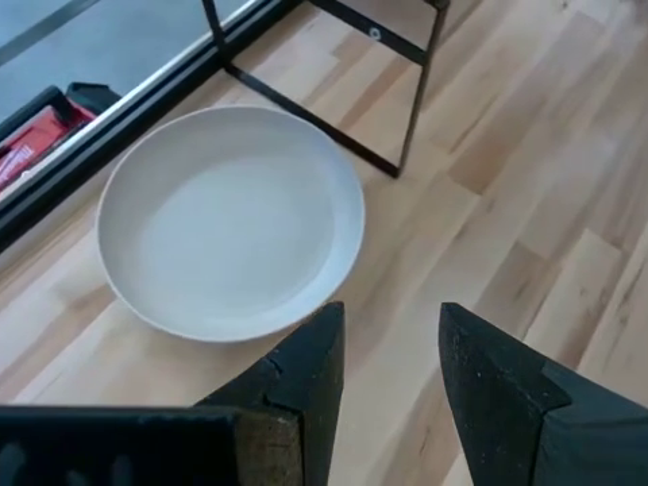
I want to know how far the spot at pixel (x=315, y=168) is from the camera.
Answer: 38.2 centimeters
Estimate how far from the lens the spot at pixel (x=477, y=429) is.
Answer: 7.9 centimeters
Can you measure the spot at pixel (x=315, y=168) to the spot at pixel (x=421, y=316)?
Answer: 15.5 centimeters
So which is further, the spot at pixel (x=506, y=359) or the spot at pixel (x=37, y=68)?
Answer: The spot at pixel (x=37, y=68)
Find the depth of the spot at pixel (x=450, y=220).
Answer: 36.9 centimeters
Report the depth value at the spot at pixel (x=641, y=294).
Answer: 34.0 centimeters
